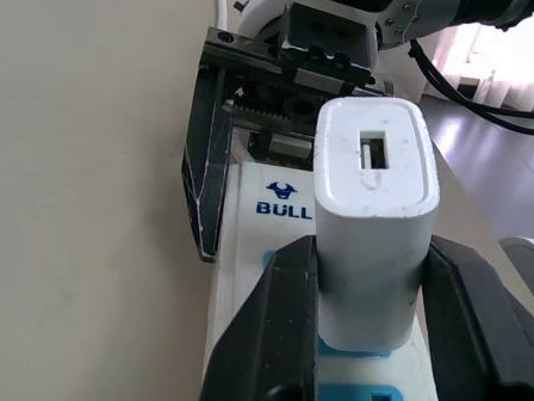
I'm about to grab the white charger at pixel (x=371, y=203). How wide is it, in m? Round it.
Around 0.02 meters.
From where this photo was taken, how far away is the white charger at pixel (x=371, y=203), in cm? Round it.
Around 8 centimeters.
